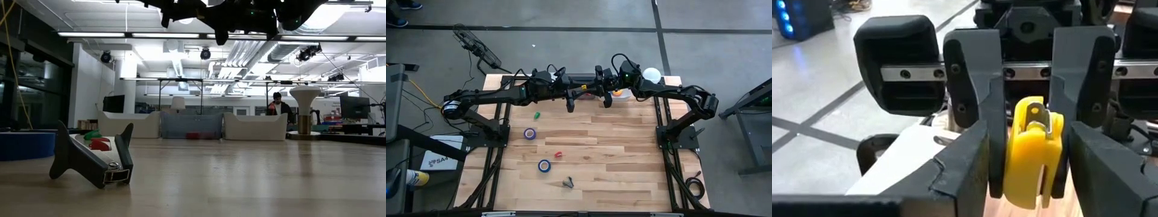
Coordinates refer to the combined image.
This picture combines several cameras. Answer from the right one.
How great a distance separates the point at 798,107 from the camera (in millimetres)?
2384

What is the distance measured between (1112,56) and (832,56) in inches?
131.20

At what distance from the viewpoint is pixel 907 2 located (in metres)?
4.50

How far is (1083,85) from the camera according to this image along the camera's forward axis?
0.449ft

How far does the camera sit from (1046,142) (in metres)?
0.09

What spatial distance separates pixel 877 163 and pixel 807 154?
66.86 inches

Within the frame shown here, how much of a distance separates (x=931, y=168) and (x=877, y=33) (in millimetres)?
115

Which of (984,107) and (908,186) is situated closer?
(908,186)

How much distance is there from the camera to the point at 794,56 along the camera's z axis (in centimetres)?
316.0

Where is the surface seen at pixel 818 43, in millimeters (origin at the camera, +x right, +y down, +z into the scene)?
(-1564, -702, 3404)

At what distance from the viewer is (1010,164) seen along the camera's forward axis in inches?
3.85

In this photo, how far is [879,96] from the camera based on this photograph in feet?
0.63

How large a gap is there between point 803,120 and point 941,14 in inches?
94.09

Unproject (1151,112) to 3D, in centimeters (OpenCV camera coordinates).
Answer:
(11.0, 0.3, 16.5)

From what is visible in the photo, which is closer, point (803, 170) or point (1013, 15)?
point (1013, 15)

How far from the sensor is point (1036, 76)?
16.6 centimetres

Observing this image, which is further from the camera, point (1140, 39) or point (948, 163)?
point (1140, 39)

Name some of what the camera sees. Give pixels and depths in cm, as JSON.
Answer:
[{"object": "yellow tape", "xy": [1030, 151], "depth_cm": 9.3}]
